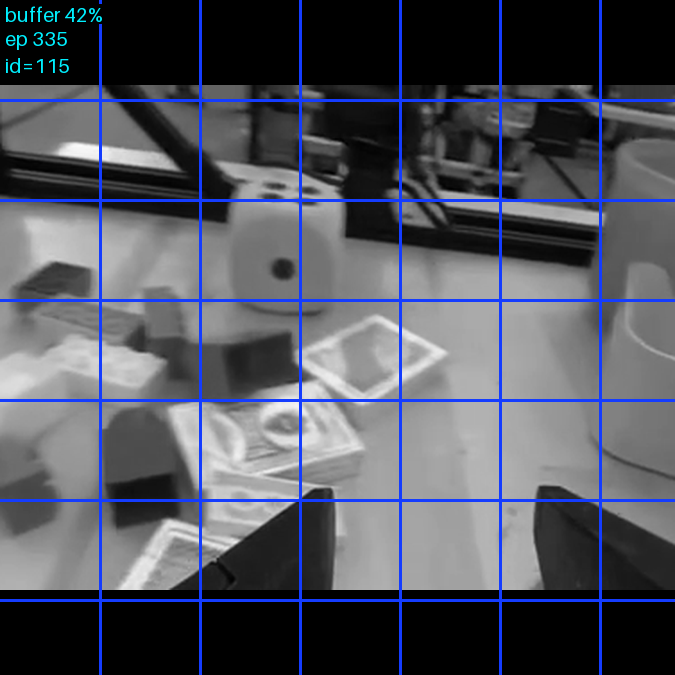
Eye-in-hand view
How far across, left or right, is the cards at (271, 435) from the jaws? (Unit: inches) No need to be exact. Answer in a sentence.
It's 3 inches left.
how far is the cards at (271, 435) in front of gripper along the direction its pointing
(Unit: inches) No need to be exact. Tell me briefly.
About 8 inches along the axis.
